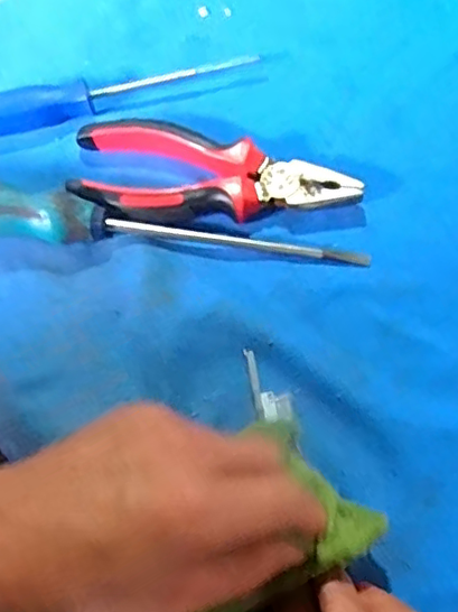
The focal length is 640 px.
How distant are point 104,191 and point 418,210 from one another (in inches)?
6.90

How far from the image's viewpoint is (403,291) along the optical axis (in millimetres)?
357

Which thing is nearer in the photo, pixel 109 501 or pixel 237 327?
pixel 109 501

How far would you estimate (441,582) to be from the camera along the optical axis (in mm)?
293

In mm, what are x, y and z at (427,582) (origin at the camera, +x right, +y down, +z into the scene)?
(98, 136, 294)

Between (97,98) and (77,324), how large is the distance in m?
0.134

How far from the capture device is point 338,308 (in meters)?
0.354

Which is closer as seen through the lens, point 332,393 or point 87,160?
point 332,393

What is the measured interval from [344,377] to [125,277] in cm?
13.2

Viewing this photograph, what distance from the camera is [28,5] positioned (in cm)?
44.2

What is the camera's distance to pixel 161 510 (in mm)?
217

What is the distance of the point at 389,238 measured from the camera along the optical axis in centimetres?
37.1

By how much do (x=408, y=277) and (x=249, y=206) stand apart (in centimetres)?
9.6

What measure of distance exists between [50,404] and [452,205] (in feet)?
0.825

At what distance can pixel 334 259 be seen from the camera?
1.196 ft

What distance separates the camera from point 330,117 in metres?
0.404

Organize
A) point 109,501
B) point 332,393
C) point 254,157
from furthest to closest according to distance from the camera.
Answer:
point 254,157
point 332,393
point 109,501

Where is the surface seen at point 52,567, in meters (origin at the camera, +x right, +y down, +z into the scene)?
(-0.063, 0.094, 0.224)

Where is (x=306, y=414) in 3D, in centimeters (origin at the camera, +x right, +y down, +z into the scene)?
(4.0, 5.7, 32.8)

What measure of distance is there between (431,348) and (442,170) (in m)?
0.109

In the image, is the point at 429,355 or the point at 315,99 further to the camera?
the point at 315,99

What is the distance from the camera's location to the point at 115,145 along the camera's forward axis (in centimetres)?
39.4

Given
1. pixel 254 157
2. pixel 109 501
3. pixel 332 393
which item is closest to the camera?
pixel 109 501
